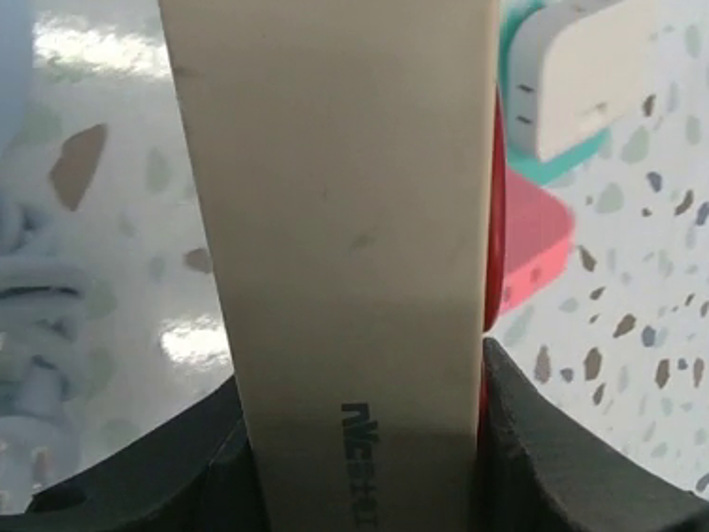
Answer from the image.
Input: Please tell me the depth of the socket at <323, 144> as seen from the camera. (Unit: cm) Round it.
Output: 7 centimetres.
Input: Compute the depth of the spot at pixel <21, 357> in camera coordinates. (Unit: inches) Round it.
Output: 9 inches.
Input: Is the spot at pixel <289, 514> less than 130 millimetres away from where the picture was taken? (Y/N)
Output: Y.
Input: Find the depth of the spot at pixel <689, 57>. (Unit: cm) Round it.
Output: 38 centimetres.
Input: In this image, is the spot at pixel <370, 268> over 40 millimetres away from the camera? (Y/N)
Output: Y.
